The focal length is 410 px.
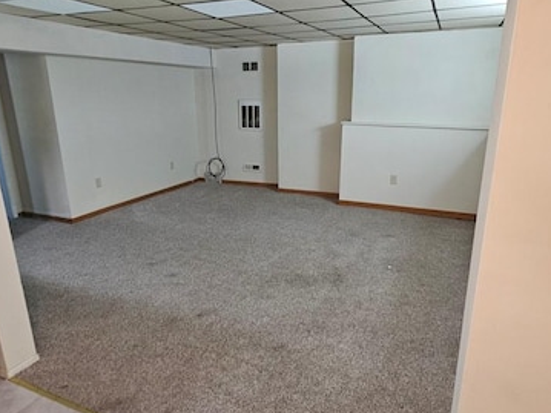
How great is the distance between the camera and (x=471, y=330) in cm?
92

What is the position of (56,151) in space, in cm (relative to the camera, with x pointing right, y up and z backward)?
(-238, 60, -441)

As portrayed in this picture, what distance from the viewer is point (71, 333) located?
2.42 meters

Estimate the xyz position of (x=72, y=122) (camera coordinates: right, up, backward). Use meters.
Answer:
(-2.23, 0.93, -4.48)

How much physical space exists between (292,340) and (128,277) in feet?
5.00

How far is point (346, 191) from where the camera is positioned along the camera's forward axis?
5.28 m

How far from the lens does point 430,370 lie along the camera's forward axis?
2.07 metres

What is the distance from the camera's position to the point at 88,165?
473 cm

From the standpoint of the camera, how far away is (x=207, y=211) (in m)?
5.04

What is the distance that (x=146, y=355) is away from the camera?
222cm

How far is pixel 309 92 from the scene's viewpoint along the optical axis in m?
5.47

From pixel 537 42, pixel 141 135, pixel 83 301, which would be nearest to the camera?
pixel 537 42

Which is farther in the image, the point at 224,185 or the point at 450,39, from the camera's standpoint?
the point at 224,185

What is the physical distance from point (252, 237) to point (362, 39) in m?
2.68

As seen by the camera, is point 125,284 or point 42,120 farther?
point 42,120

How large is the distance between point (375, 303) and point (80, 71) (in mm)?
3948

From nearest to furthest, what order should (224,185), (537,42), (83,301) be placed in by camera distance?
1. (537,42)
2. (83,301)
3. (224,185)

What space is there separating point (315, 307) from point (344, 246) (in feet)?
4.06

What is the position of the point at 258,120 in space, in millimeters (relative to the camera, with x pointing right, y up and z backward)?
(-253, 1295, -6137)

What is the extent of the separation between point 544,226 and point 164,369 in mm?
1900

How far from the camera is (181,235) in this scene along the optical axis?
4.16 m

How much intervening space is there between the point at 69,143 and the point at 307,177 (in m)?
3.05

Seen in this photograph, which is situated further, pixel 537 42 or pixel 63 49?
pixel 63 49
